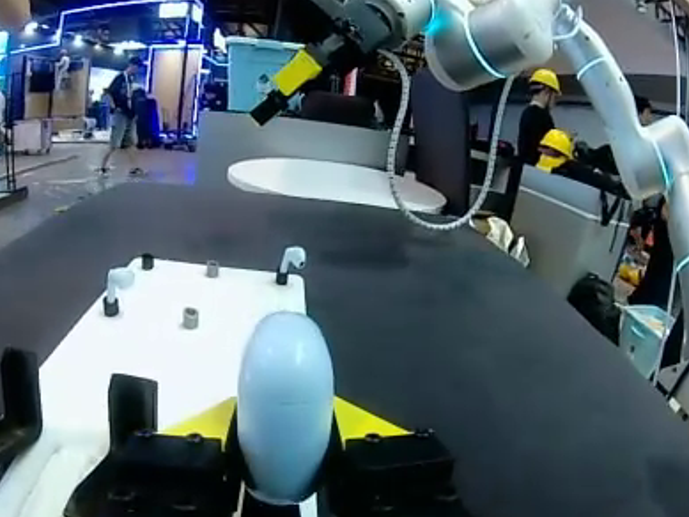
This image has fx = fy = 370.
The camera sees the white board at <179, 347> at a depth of 20.5 cm.
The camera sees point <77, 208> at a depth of 43.7 cm.
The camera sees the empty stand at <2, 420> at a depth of 9.6 cm.
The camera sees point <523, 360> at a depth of 27.1 cm.
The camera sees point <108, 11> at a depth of 443.5 cm.
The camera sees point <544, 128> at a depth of 216.6 cm.
